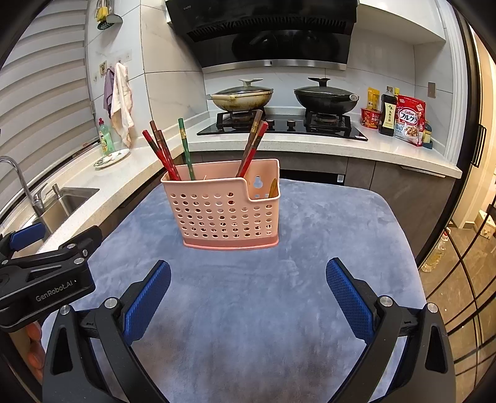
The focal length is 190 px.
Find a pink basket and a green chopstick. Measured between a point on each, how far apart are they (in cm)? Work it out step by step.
Pink basket: at (221, 211), depth ≈ 30.4 cm
Green chopstick: at (192, 174), depth ≈ 32.5 cm
Gap across the image ≈ 8.6 cm
Depth gap = 32.5 − 30.4 = 2.1 cm
Distance = √(gap across the image² + depth gap²) = √(8.6² + 2.1²) = 8.9 cm
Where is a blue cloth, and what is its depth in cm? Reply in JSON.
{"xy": [247, 326], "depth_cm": 23.4}
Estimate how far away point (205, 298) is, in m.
0.272
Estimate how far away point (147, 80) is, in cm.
62.2
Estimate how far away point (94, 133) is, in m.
0.796
